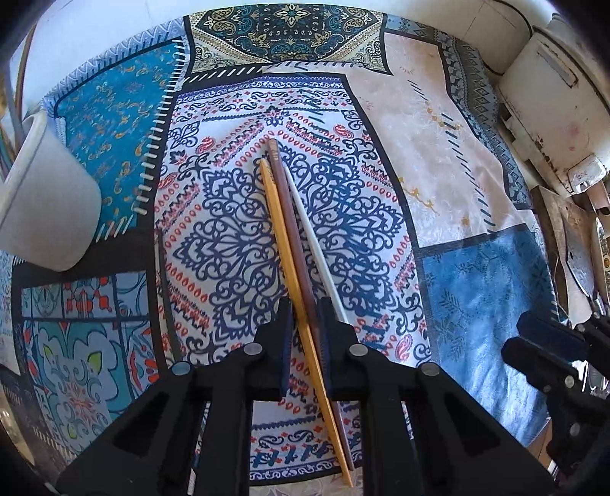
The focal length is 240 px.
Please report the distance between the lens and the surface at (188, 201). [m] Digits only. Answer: 0.140
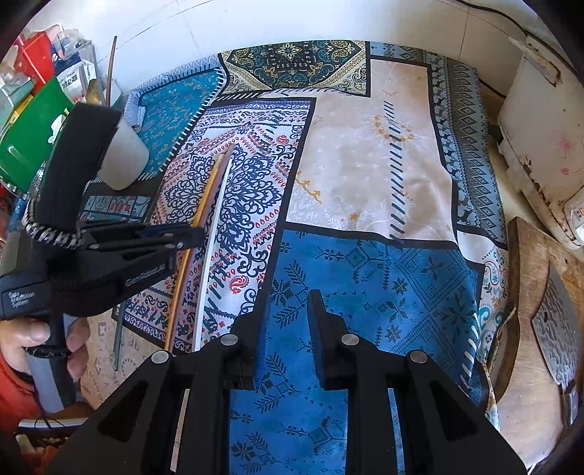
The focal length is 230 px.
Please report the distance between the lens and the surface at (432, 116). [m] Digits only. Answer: 0.212
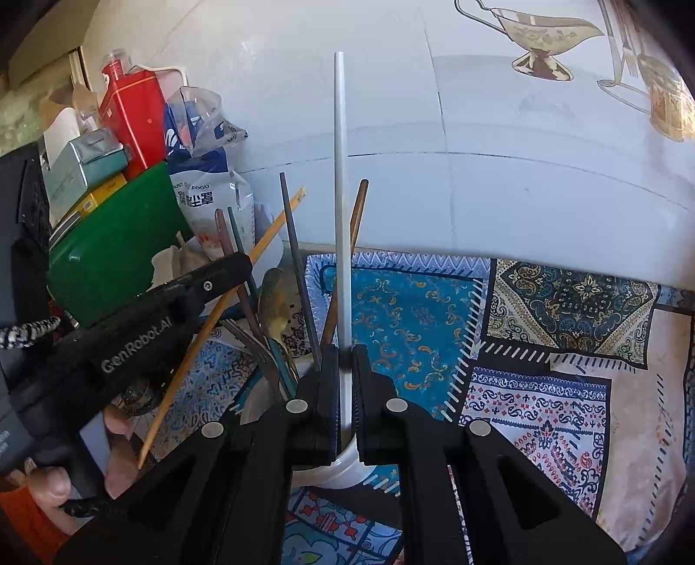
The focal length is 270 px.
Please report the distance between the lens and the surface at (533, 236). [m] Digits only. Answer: 0.207
